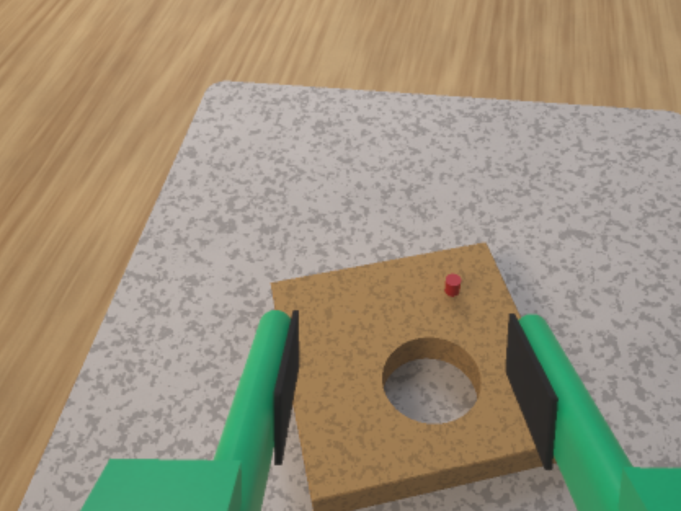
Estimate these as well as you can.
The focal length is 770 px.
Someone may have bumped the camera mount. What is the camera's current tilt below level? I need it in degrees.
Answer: 49
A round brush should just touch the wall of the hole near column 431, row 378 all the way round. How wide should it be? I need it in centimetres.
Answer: 4
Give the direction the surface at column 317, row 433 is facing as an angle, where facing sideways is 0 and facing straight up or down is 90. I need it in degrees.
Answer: 90
